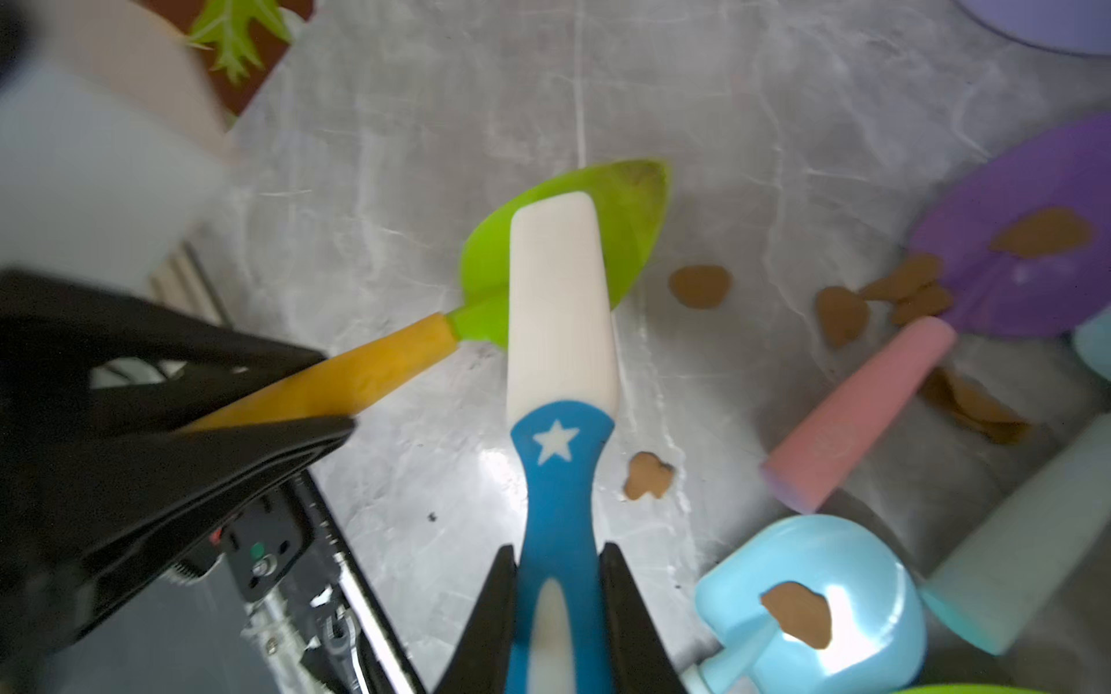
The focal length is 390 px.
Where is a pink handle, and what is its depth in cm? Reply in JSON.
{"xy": [853, 415], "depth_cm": 16.7}
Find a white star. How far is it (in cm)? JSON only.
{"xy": [555, 441], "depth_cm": 10.1}
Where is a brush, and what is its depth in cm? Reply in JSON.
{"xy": [561, 313], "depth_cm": 12.5}
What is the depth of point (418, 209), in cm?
29.7
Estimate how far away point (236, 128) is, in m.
0.386
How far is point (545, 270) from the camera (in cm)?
13.6
